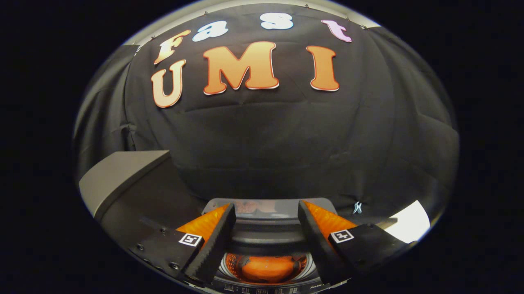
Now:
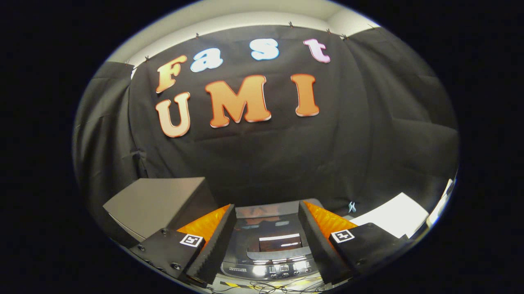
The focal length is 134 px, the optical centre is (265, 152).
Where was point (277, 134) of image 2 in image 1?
[285, 108]
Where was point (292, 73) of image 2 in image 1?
[308, 44]
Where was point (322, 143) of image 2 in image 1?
[339, 127]
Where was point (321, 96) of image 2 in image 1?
[342, 73]
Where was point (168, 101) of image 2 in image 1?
[164, 70]
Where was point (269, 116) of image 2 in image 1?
[276, 85]
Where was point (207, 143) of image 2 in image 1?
[199, 115]
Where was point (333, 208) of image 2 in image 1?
[338, 205]
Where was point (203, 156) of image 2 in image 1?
[192, 130]
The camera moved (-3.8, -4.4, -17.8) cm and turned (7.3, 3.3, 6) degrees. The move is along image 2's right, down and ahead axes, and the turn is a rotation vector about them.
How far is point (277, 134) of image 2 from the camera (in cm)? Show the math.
Same point in image 1: (285, 108)
Lens distortion: too large to triangulate
Estimated depth ≈ 82.4 cm
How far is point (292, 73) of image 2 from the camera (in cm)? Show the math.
Same point in image 1: (308, 44)
Lens distortion: too large to triangulate
Estimated depth ≈ 72.1 cm
